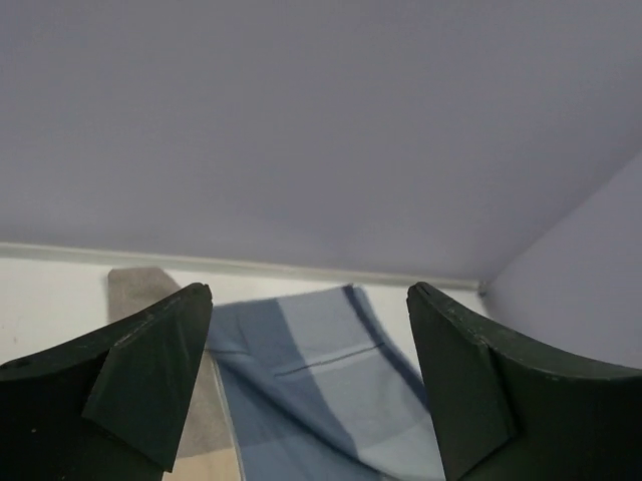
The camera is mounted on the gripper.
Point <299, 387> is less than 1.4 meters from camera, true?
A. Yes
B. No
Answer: A
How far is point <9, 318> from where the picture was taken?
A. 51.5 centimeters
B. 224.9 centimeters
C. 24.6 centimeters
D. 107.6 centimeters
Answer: A
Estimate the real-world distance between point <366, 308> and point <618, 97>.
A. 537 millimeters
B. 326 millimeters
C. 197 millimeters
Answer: A
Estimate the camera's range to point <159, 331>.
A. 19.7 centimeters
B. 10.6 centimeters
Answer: B
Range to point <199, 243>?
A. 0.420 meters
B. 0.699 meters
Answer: B
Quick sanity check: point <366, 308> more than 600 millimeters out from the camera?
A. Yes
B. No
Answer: A
